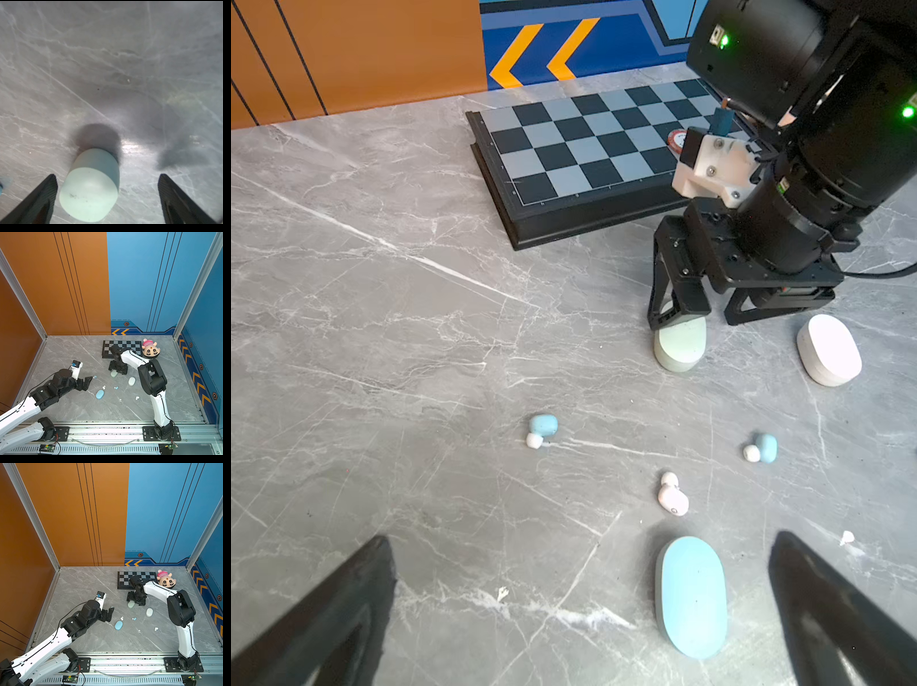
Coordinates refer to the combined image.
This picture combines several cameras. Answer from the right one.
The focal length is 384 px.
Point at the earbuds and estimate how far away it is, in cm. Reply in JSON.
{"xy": [673, 494], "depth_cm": 27.2}
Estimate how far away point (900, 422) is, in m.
0.332
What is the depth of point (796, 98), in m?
0.180
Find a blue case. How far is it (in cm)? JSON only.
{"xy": [691, 596], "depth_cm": 23.3}
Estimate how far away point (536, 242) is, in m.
0.381
